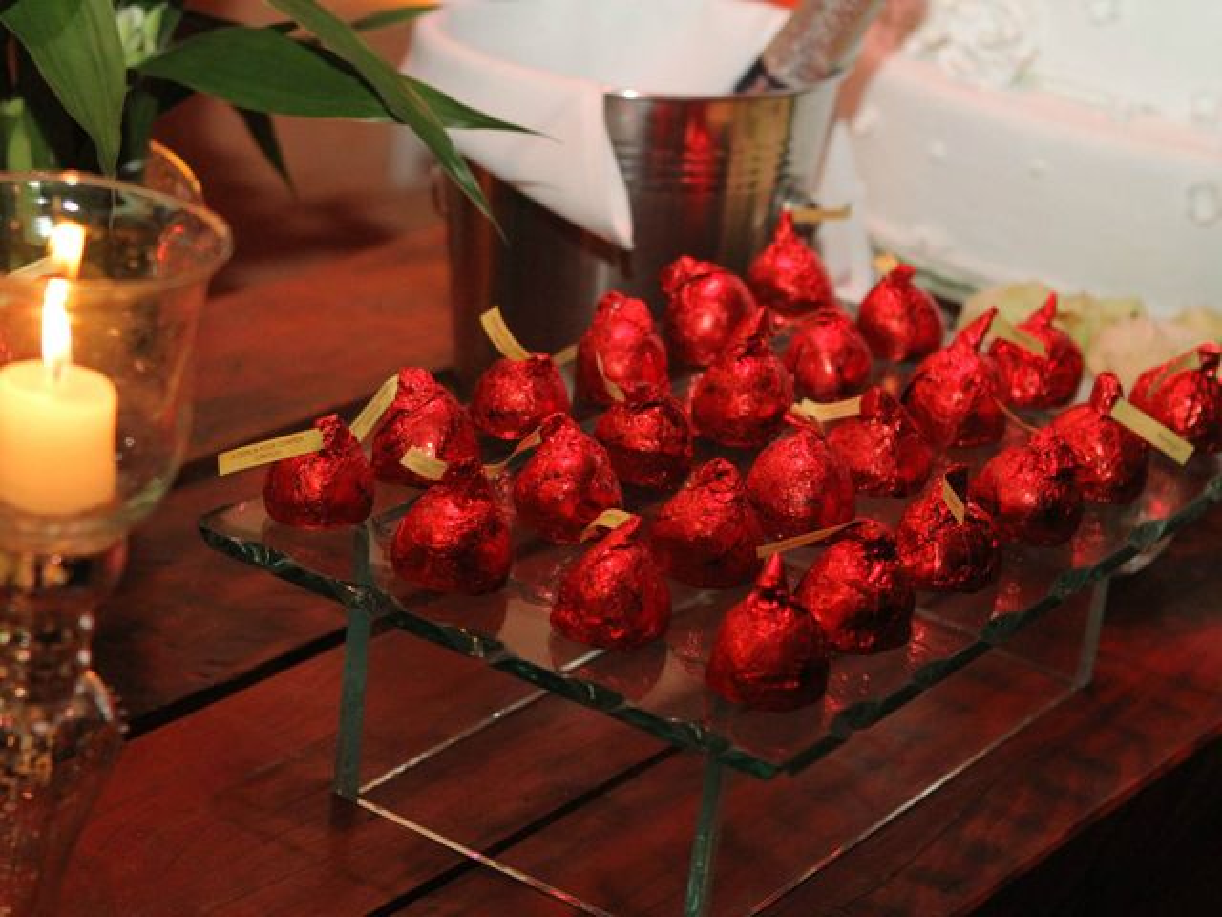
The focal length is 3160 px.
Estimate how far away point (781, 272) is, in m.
1.331
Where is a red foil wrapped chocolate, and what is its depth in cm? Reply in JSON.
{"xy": [768, 648], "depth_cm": 100.1}
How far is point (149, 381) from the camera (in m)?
0.896
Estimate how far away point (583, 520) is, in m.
1.088
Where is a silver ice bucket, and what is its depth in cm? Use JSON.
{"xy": [671, 205], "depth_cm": 135.9}
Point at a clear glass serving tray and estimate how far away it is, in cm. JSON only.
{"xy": [697, 612], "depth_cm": 107.0}
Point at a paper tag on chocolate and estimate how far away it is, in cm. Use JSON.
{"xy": [270, 451], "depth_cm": 106.5}
